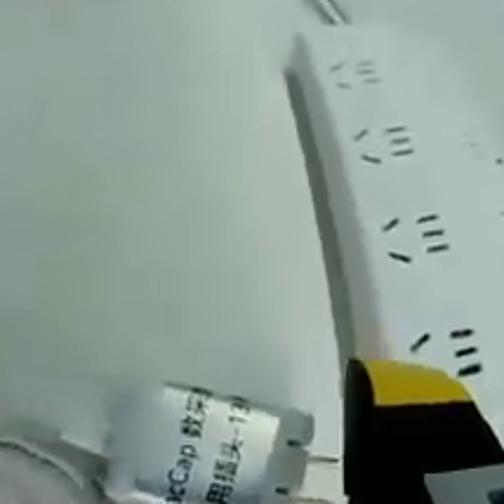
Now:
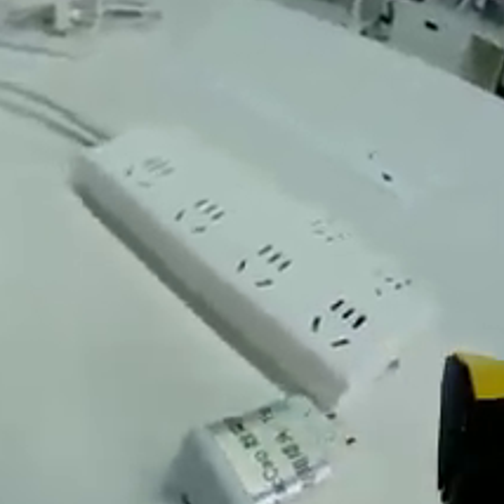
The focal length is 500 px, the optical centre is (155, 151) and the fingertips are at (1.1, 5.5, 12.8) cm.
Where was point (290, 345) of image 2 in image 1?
[380, 351]
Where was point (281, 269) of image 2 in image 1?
[430, 251]
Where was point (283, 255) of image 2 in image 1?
[444, 236]
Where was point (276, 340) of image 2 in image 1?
[370, 336]
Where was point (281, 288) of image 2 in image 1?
[413, 275]
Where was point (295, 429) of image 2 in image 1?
[250, 451]
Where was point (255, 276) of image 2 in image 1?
[396, 245]
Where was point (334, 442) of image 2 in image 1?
[272, 492]
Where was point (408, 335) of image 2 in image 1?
out of view
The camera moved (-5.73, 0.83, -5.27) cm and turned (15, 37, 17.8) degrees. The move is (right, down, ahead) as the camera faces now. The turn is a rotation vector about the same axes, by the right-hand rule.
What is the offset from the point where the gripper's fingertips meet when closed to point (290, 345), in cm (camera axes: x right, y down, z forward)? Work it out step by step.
In image 1: (380, 351)
Lens distortion: too large to triangulate
Depth by eye ≈ 19.5 cm
Right of the camera ≈ 5.7 cm
Down from the camera ≈ 8.2 cm
Offset = (right, down, depth) - fingertips = (5.7, 8.2, 19.5) - (1.1, 5.5, 12.8) = (4.6, 2.7, 6.7) cm
Between the fingers? no
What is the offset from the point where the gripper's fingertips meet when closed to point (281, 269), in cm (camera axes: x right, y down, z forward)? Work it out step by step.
In image 1: (430, 251)
Lens distortion: too large to triangulate
Depth by eye ≈ 22.2 cm
Right of the camera ≈ 5.8 cm
Down from the camera ≈ 5.5 cm
Offset = (right, down, depth) - fingertips = (5.8, 5.5, 22.2) - (1.1, 5.5, 12.8) = (4.7, 0.0, 9.4) cm
Between the fingers? no
